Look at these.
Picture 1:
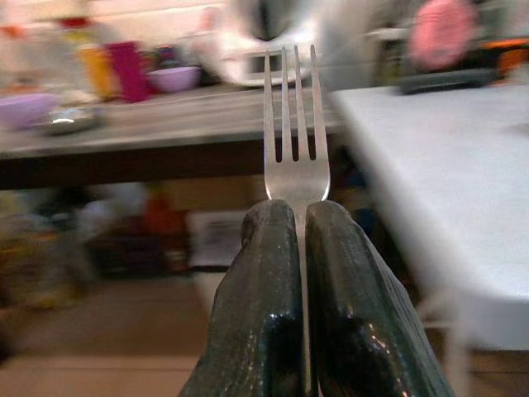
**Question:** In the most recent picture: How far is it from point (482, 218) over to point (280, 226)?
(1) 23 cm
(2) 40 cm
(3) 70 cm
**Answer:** 1

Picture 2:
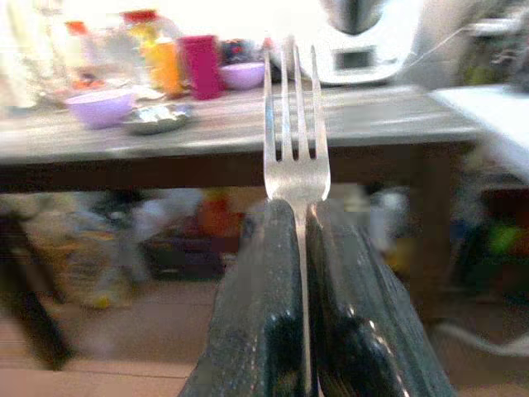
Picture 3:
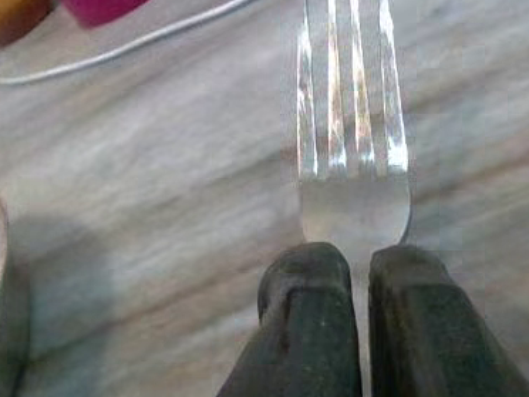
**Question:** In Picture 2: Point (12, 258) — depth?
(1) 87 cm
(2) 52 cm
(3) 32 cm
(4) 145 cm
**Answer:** 1

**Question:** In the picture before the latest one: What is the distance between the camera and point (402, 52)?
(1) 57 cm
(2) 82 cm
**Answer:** 2

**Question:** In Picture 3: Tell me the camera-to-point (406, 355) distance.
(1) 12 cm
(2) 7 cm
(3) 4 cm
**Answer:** 2

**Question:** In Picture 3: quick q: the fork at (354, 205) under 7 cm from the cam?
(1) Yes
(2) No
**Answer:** 2

